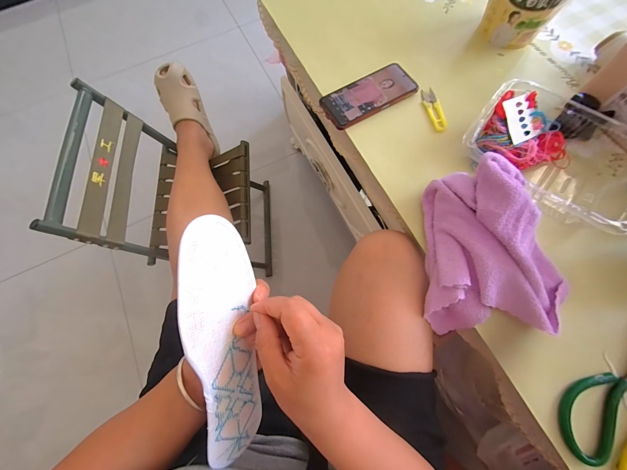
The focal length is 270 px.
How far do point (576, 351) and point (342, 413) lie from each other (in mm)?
324

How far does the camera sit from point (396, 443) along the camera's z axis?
26.6 centimetres

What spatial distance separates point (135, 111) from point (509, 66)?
1.539 meters

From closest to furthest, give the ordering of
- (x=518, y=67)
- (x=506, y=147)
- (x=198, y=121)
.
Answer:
(x=506, y=147), (x=518, y=67), (x=198, y=121)

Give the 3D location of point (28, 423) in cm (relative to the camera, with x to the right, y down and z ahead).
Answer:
(-129.0, 85.1, 123.8)

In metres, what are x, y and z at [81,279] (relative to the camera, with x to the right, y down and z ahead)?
(-1.058, 0.204, 1.247)

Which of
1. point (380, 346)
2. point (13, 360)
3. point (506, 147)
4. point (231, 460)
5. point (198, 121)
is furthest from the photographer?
point (13, 360)

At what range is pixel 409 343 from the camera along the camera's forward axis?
1.198ft

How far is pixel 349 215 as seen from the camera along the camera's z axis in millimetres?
720

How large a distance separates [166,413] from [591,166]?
2.155 feet

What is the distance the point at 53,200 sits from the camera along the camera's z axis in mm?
489

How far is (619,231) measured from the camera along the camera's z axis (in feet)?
1.084

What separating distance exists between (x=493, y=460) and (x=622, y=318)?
0.393 m

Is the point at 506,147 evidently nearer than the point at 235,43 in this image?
Yes

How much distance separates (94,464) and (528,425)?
0.487 m

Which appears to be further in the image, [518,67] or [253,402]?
[518,67]

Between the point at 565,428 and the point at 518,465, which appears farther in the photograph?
the point at 518,465

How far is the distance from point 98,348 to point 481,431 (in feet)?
5.491

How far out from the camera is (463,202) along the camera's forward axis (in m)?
0.356

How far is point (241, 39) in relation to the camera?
4.267 ft

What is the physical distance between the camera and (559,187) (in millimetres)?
412

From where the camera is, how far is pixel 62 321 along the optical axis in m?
1.278

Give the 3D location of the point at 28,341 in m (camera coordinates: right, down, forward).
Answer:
(-1.276, 0.475, 1.226)
